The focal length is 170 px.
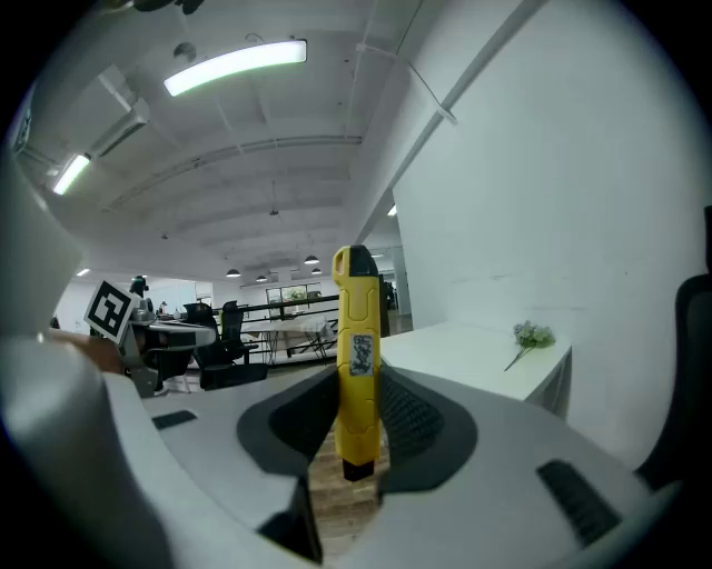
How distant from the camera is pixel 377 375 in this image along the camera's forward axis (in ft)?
0.326

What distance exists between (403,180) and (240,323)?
2.885 metres

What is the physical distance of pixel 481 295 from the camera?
0.859m

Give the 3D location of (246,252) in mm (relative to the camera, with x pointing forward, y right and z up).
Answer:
(5785, -4378, 1202)

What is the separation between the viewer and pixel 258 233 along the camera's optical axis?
5587 millimetres

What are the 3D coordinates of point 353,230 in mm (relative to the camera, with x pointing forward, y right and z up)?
(3870, -132, 1258)

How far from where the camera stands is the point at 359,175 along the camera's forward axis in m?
2.768

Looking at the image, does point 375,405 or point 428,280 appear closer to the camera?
point 375,405

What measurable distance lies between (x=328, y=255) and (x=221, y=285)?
449.8 cm

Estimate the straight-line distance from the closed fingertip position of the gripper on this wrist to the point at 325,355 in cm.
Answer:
281.5

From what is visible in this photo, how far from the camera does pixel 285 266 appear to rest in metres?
6.052

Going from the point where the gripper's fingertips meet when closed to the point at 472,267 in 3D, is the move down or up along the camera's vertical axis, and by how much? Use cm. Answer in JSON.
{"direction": "up", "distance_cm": 15.2}

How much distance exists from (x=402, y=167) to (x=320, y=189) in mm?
3414

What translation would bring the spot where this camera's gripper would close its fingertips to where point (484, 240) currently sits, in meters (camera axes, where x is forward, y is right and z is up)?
(0.682, 0.703, 0.292)

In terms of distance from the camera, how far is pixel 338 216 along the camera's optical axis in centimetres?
571.7

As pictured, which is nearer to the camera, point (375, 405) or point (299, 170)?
point (375, 405)

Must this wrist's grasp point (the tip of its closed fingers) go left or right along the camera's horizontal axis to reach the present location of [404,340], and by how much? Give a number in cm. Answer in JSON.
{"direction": "right", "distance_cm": 27.8}

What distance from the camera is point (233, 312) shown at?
7.432ft

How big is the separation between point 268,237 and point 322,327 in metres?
5.360

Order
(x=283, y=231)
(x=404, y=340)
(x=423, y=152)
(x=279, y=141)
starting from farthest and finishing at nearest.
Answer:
1. (x=283, y=231)
2. (x=279, y=141)
3. (x=423, y=152)
4. (x=404, y=340)

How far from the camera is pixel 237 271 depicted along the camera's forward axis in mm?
5544

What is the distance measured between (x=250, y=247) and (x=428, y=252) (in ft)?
21.871

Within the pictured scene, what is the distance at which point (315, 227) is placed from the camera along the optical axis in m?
6.200

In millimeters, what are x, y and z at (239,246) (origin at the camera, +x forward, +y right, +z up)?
(5733, -4688, 1478)

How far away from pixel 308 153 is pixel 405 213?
8.377 feet

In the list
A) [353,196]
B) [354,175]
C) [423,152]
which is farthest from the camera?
[353,196]
